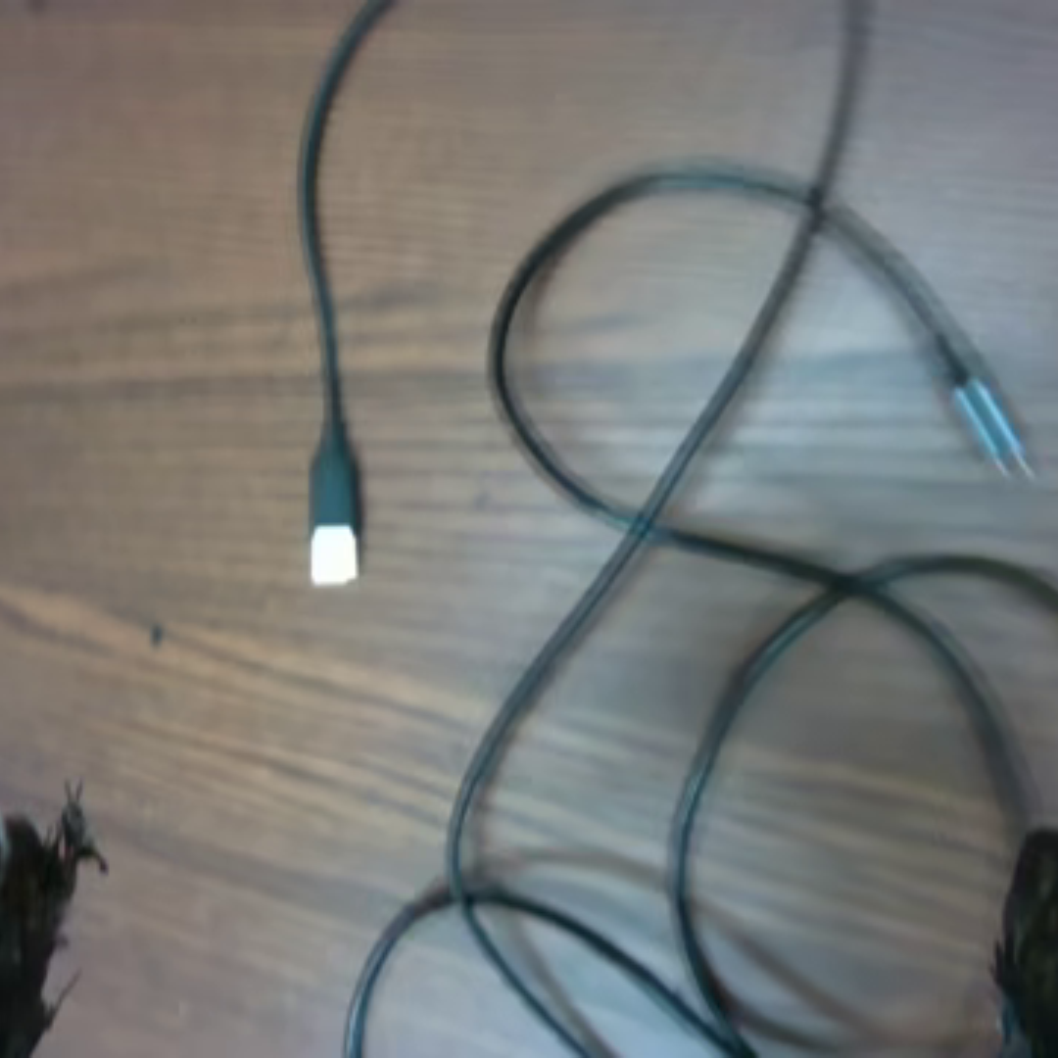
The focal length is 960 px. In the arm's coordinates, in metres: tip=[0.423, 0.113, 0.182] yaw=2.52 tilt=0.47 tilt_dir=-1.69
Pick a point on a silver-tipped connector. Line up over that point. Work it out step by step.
Silver-tipped connector: at (983, 412)
Going straight down, the gripper lands at: (703, 632)
Gap right in the picture ≈ 0.074 m
Gap up in the picture ≈ 0.063 m
Picture right, in the arm's axes = (cos(yaw), sin(yaw)) = (cos(2.52), sin(2.52)) = (-0.813, 0.582)
Picture up, in the arm's axes = (-sin(yaw), cos(yaw)) = (-0.582, -0.813)
Move = gap right · picture right + gap up · picture up = 0.074 · (-0.813, 0.582) + 0.063 · (-0.582, -0.813) = (-0.097, -0.008) m
Goal = tip + move = (0.423, 0.113) + (-0.097, -0.008) = (0.326, 0.105) m
Length of the move = √((-0.097)² + (-0.008)²) = 0.097 m
Lined up to begin with (within 0.02 m)? 0.097 ≥ 0.02, so no
